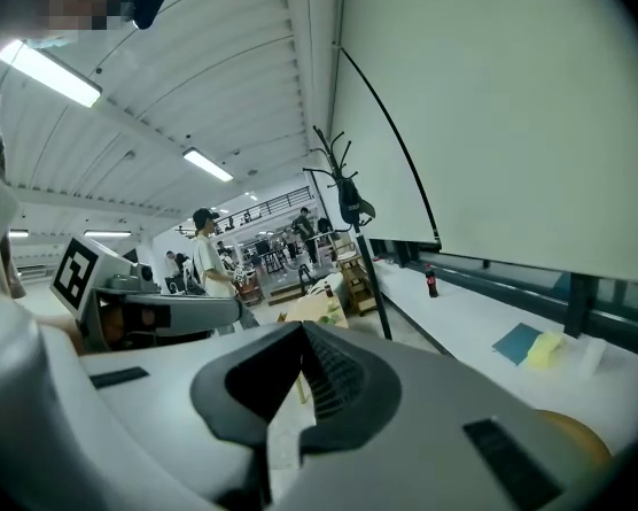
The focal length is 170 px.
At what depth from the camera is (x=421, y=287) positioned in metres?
1.349

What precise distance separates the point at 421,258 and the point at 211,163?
298.9cm

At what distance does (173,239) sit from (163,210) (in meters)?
1.074

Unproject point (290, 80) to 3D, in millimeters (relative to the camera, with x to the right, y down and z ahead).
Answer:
(-296, -2066, 1464)

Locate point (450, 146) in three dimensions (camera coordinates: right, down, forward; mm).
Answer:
(652, -510, 645)

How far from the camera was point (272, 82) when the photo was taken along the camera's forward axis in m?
1.390

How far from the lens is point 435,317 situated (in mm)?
1035

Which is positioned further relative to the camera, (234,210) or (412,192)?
(234,210)

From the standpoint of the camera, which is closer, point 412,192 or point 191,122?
point 412,192

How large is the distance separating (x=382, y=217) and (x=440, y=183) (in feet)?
3.254

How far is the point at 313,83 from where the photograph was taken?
1.363 metres

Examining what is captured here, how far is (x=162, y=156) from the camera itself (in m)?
1.665

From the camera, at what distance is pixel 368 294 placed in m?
2.248

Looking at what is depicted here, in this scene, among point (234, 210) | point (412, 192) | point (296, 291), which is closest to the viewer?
point (412, 192)

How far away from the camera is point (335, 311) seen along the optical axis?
1.326 metres

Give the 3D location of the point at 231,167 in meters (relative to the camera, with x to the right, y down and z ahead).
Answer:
(-1.669, -1.679, 2.813)

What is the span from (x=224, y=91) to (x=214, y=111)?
321 mm

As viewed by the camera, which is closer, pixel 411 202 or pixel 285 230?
pixel 411 202

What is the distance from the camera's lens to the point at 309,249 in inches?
162.64

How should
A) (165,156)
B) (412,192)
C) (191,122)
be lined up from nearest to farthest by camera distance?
(412,192), (191,122), (165,156)

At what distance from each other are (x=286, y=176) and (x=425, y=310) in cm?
364.6

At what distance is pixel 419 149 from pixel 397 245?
3.917 feet

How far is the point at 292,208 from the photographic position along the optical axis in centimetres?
414.8
